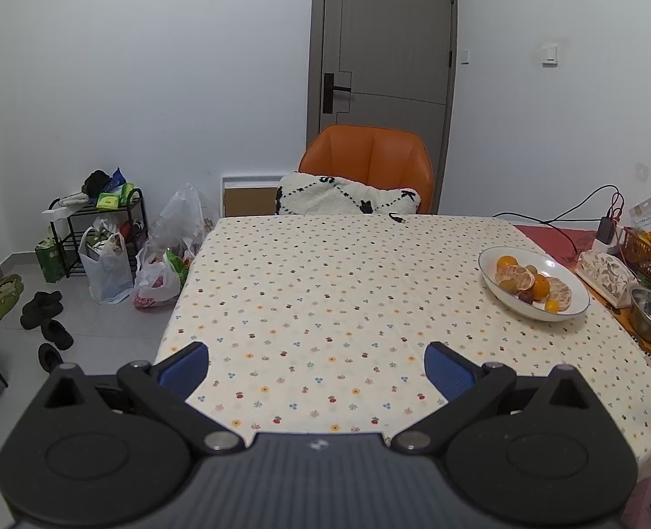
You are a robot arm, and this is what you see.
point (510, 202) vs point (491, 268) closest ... Point (491, 268)
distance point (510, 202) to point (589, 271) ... 37.5 inches
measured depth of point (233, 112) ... 63.7 inches
